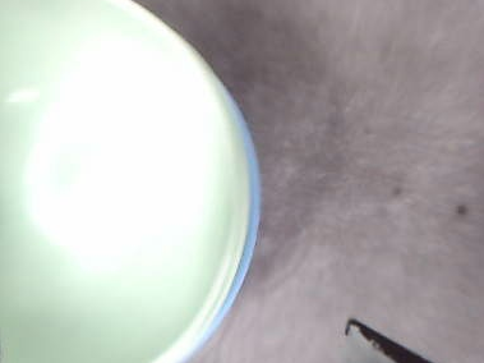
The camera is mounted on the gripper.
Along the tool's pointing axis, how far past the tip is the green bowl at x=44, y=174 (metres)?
Roughly 0.134 m ahead of the tips.
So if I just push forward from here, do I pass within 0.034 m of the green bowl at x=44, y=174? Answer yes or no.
no
